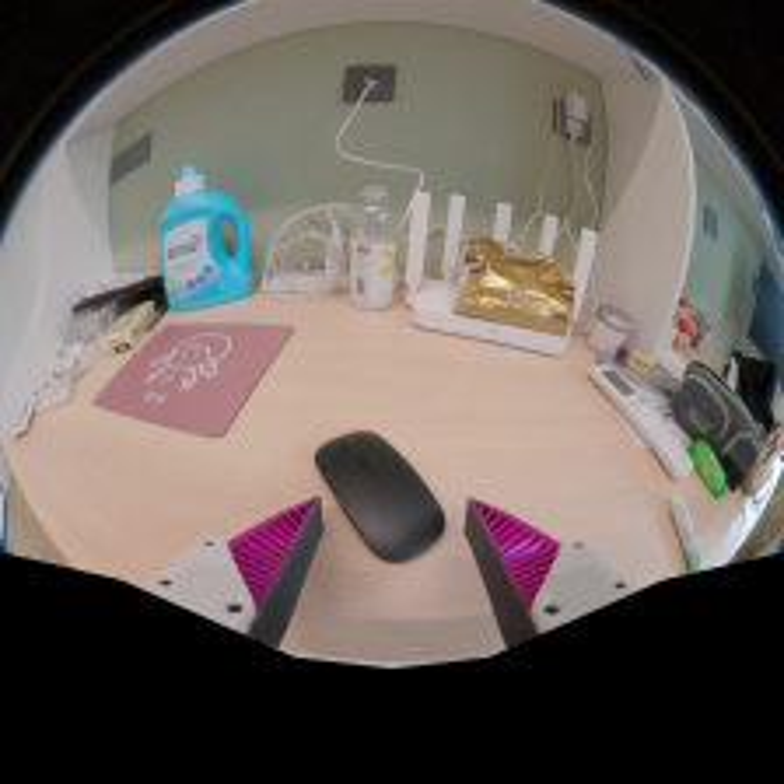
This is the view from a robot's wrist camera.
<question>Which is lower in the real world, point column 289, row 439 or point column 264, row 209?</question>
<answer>point column 289, row 439</answer>
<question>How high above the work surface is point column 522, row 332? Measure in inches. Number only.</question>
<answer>1</answer>
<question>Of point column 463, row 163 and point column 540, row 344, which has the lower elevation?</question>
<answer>point column 540, row 344</answer>
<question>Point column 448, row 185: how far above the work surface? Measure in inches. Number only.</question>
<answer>8</answer>
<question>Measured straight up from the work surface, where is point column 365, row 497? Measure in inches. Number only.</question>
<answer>1</answer>
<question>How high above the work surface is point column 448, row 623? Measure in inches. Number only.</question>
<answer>0</answer>
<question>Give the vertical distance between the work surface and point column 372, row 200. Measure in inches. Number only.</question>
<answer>7</answer>
